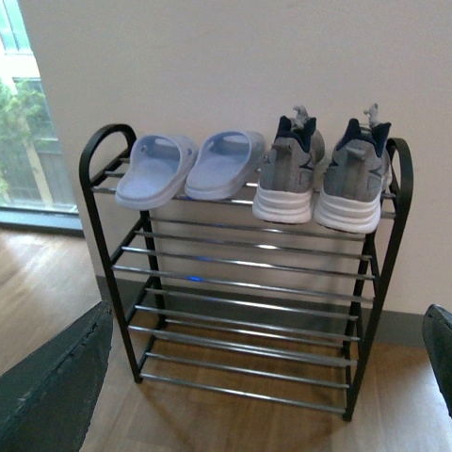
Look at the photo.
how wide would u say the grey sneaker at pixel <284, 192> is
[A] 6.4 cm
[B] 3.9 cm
A
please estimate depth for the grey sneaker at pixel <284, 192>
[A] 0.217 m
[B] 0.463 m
B
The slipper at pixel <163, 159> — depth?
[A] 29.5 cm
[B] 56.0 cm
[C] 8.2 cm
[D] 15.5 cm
B
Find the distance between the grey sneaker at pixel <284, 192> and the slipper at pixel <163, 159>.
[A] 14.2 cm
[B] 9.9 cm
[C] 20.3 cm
C
